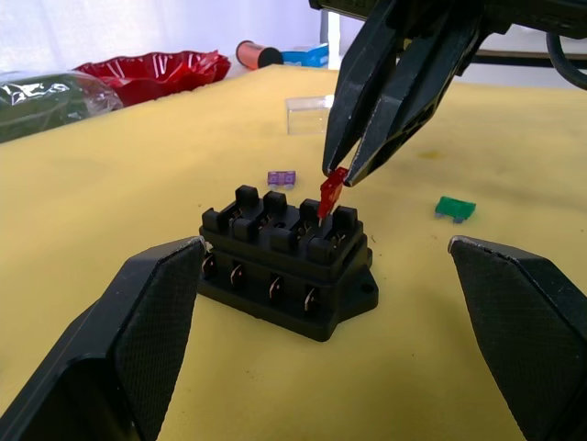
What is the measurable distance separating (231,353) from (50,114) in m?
0.389

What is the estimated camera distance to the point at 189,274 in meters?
0.090

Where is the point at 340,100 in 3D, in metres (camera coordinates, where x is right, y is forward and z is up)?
(0.017, 0.122, 0.039)

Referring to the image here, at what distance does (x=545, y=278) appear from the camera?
69mm

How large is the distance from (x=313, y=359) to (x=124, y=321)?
0.082 meters

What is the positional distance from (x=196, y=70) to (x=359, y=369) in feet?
1.883

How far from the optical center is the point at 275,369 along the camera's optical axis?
4.88 inches

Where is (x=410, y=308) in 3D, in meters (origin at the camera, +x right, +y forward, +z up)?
(0.047, 0.143, -0.037)

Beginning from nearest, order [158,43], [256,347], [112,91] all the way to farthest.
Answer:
1. [256,347]
2. [112,91]
3. [158,43]

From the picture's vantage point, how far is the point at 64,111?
1.318 feet

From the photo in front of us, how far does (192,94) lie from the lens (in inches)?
19.36

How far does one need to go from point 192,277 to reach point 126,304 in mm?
29

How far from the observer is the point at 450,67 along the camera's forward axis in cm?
11.4

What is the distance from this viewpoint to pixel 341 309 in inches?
5.46

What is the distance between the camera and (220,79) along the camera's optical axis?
56.8 centimetres

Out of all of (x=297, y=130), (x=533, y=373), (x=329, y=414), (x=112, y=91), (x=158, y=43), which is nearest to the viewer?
(x=533, y=373)

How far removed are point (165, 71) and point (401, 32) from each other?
0.582 metres

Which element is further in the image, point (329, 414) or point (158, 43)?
point (158, 43)

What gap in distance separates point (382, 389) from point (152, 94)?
47.9 centimetres

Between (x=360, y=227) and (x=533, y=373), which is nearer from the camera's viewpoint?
(x=533, y=373)

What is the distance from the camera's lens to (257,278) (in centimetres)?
14.9

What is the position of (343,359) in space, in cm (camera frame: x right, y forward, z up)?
(1.8, 12.5, -5.0)

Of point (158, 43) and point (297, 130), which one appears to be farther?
point (158, 43)
